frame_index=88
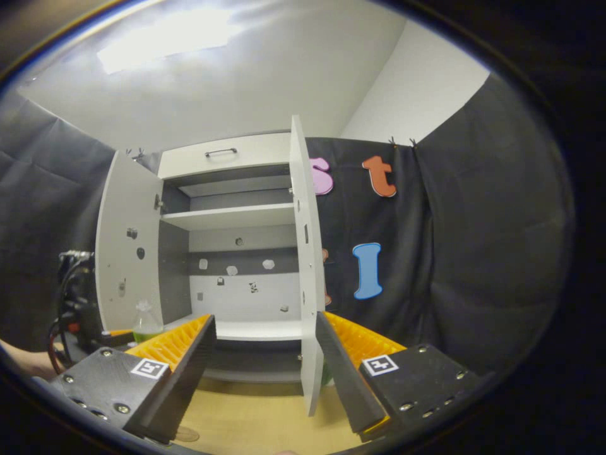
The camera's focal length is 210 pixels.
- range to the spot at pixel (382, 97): 57 inches
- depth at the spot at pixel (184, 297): 27 inches
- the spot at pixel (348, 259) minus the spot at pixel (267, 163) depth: 12 inches
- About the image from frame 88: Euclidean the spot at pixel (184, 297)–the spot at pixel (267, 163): 27 inches
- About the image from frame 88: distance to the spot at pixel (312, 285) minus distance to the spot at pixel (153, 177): -7 inches
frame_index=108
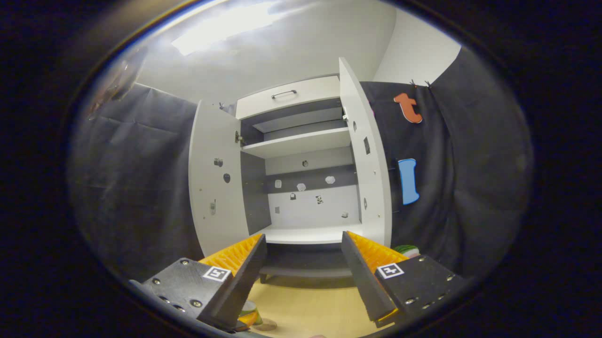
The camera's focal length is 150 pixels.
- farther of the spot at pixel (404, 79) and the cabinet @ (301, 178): The spot at pixel (404, 79)
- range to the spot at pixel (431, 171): 28 inches
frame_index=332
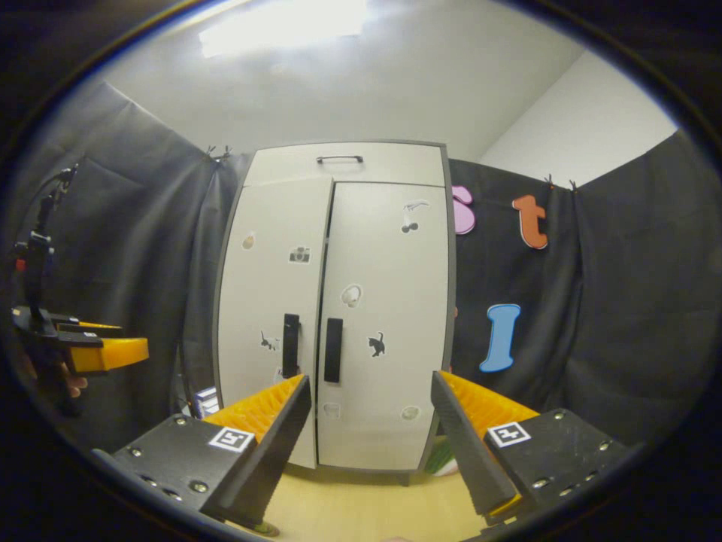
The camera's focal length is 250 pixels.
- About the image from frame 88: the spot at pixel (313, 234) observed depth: 13 inches
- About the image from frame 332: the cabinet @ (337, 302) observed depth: 18 inches
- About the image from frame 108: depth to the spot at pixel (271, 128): 32 inches
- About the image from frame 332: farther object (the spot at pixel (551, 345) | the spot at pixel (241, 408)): The spot at pixel (551, 345)
